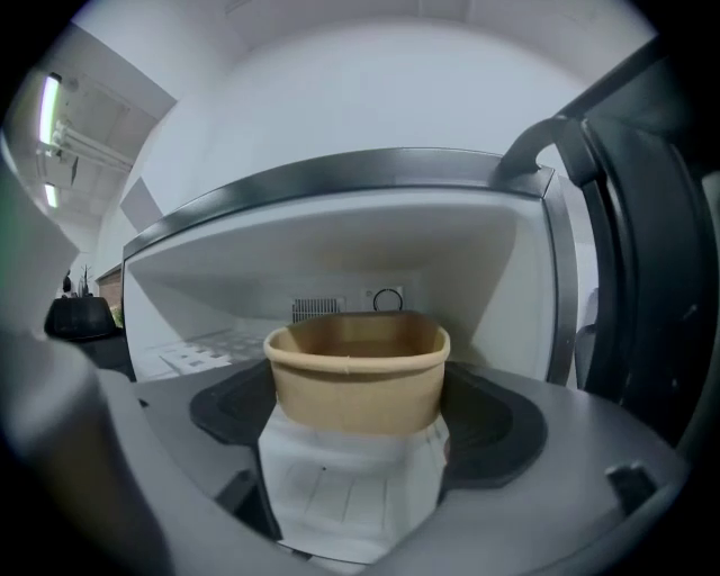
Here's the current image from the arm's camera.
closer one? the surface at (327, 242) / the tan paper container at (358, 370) The tan paper container at (358, 370)
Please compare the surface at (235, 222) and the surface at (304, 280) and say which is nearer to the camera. The surface at (235, 222)
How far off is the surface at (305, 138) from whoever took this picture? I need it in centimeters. 35.9 cm
